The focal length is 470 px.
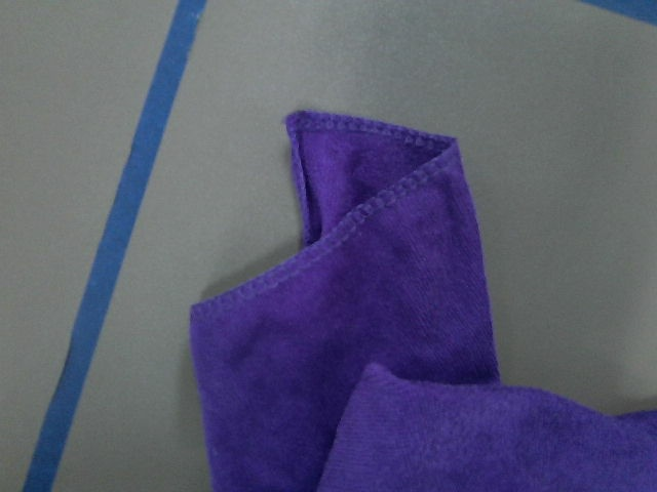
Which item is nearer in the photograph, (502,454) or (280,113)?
(502,454)

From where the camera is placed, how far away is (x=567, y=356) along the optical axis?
0.578 feet

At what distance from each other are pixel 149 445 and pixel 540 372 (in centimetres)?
14.6

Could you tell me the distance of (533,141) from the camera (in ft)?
0.578

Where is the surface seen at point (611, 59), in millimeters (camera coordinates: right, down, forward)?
(105, -69, 177)

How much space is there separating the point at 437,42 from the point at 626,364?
0.139 metres

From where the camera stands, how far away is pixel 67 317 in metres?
0.172

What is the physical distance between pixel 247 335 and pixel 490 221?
0.317 feet

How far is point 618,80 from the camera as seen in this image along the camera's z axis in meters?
0.177

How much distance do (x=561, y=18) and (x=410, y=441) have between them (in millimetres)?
160

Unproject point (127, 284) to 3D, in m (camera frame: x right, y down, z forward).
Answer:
(-0.074, 0.015, 0.173)

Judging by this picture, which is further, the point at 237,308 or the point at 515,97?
the point at 515,97

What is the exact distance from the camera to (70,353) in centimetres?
17.2

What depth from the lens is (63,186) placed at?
17.3 centimetres

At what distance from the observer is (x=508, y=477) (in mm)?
151

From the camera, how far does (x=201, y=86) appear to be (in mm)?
174

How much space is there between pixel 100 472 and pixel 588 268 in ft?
0.639

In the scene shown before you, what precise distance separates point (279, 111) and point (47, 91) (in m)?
0.085

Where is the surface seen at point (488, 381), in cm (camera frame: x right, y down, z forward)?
(5.5, 4.8, 16.6)

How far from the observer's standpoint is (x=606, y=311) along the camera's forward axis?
176mm

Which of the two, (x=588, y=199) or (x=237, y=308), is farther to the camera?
(x=588, y=199)
